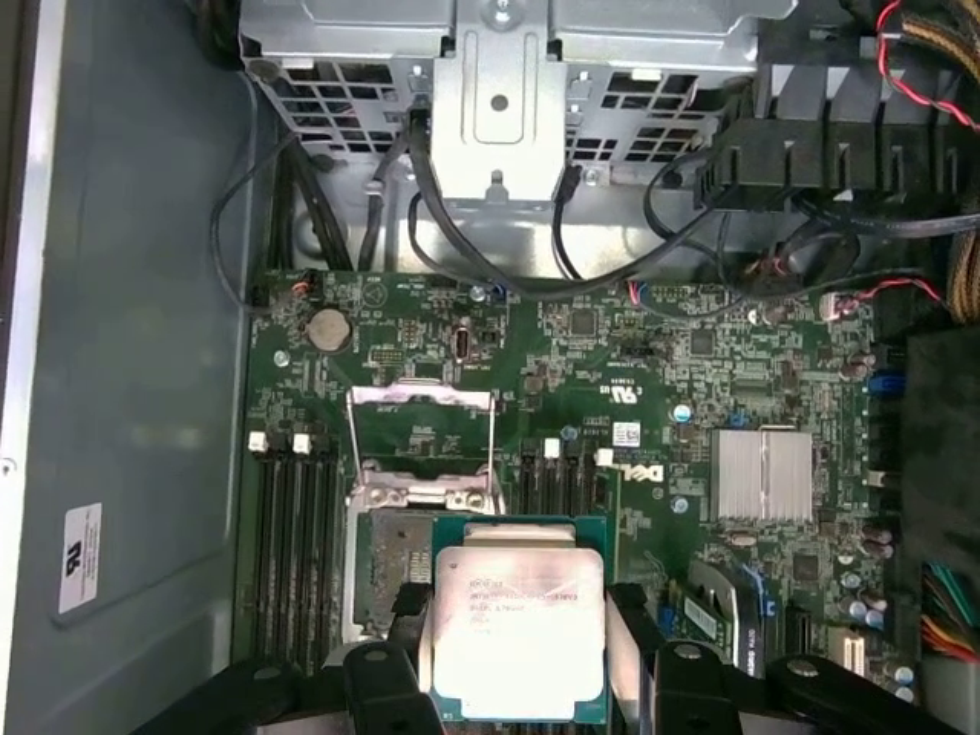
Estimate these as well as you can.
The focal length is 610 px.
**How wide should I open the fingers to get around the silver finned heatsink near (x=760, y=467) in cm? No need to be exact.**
5 cm

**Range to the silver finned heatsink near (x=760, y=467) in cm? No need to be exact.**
28 cm

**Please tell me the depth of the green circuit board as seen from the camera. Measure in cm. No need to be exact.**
29 cm

